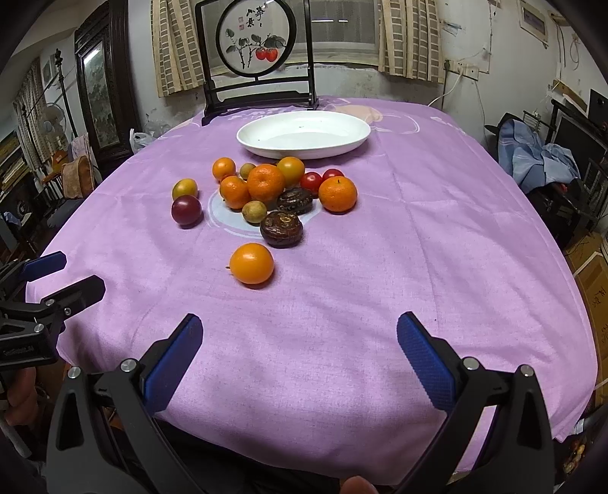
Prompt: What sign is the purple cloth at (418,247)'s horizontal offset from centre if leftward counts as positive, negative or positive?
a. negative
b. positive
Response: a.

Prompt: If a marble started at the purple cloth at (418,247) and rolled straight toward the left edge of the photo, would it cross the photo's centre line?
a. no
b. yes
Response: b.

